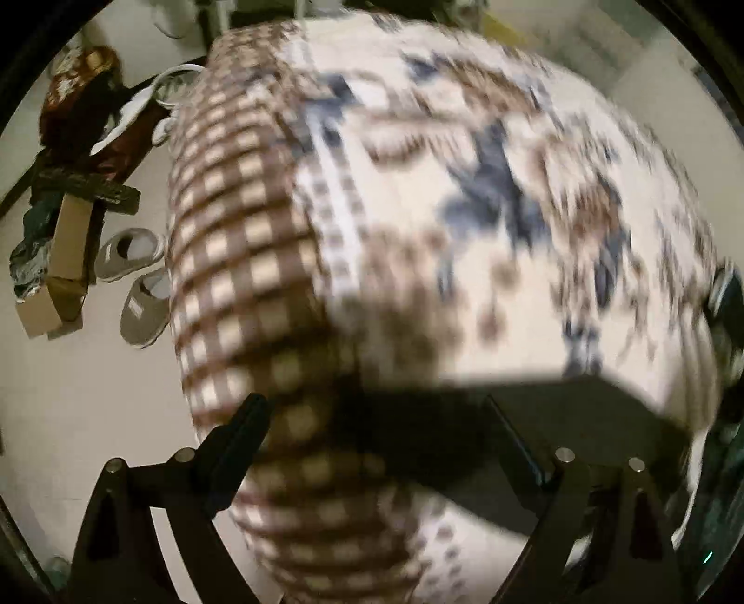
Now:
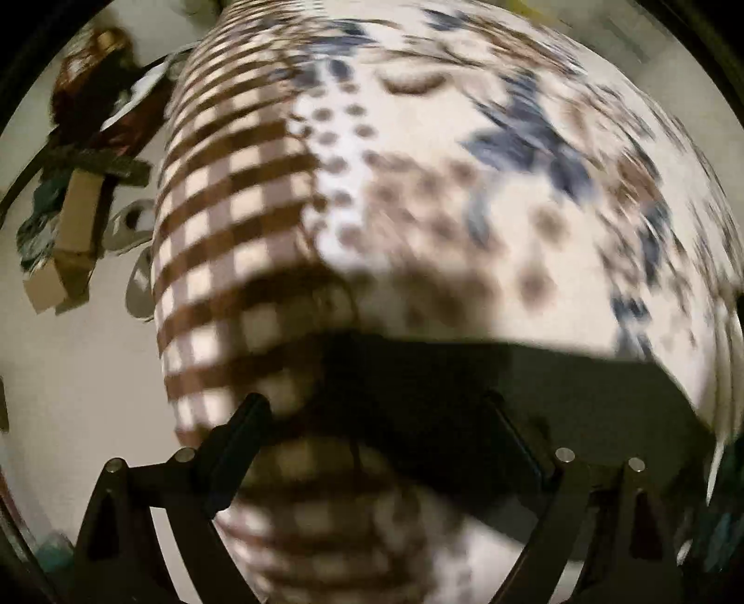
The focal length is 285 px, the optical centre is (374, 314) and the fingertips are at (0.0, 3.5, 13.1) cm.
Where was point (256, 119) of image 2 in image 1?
[263, 189]
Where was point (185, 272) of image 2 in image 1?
[215, 324]
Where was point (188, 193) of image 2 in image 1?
[209, 253]
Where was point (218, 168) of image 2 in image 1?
[234, 233]
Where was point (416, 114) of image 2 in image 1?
[397, 185]
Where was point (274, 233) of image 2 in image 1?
[290, 294]
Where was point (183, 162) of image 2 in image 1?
[199, 223]
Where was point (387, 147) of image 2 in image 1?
[374, 220]
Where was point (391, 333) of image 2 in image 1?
[382, 375]
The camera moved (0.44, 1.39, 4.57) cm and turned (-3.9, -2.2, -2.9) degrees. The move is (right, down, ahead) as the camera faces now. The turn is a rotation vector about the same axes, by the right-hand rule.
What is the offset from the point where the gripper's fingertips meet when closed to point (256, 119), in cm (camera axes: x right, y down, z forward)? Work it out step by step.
In image 1: (263, 189)
Lens distortion: too large to triangulate
Estimated depth ≈ 15.0 cm
Right of the camera ≈ -8.1 cm
Down from the camera ≈ -13.5 cm
Offset = (right, down, depth) − fingertips = (-8.1, -13.5, 15.0) − (0.0, 3.5, 13.1) = (-8.1, -17.0, 1.9) cm
Is that point where the fingertips would close? no
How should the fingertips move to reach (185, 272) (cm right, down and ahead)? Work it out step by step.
In image 1: (215, 324)
Lens distortion: too large to triangulate
Estimated depth ≈ 13.6 cm
Right of the camera ≈ -10.8 cm
Down from the camera ≈ -2.4 cm
Offset = (right, down, depth) − fingertips = (-10.8, -2.4, 13.6) − (0.0, 3.5, 13.1) = (-10.8, -5.9, 0.5) cm
Is that point where the fingertips would close? no
